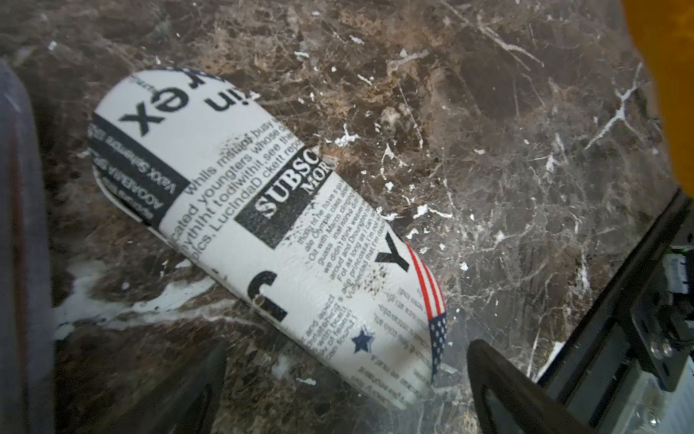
**What's the range from the camera to the eyeglass case (m)? Just the number.**
0.081

**Estimate the eyeglass case's real width, not how big it looks in the image. Measure in m. Just the number.**
0.057

